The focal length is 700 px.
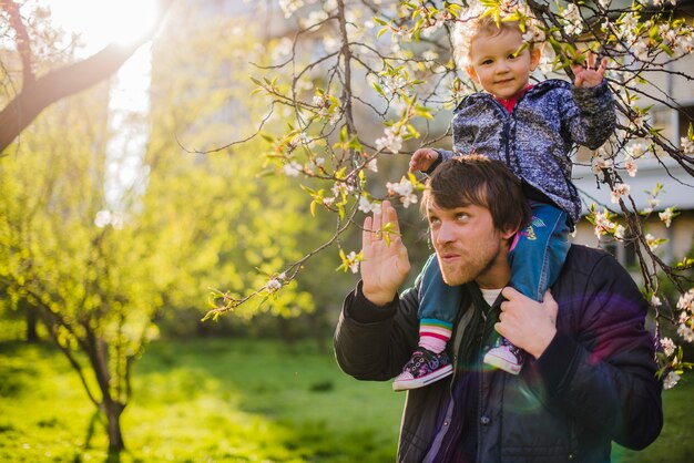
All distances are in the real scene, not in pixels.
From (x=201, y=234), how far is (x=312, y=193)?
231 inches

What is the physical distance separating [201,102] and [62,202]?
1863mm

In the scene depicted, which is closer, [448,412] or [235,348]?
[448,412]

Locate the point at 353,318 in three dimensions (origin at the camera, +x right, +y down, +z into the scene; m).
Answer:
(0.02, 0.28, 2.23)

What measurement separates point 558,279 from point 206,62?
21.8 feet

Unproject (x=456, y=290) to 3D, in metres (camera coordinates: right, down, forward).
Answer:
(0.36, 0.20, 2.31)

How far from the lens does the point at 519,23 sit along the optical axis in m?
2.24

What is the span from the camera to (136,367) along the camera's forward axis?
13.2m

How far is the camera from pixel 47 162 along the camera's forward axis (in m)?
6.59

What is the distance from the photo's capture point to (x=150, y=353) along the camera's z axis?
49.7 feet

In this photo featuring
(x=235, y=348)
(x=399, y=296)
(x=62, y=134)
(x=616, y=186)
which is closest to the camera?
(x=399, y=296)

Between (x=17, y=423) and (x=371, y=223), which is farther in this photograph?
(x=17, y=423)

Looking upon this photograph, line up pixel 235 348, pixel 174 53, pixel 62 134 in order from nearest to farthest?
pixel 62 134, pixel 174 53, pixel 235 348

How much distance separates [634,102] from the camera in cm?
316

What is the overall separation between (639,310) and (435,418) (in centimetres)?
69

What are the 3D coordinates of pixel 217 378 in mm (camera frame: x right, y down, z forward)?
(-2318, 2637, 12555)

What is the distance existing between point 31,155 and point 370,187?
36.1 feet

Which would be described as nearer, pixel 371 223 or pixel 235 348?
pixel 371 223

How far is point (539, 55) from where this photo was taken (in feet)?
8.57

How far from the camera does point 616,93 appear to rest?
9.23ft

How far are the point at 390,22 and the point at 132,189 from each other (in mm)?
4501

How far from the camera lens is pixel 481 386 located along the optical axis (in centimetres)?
209

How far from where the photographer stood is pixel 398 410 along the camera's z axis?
9.42 metres
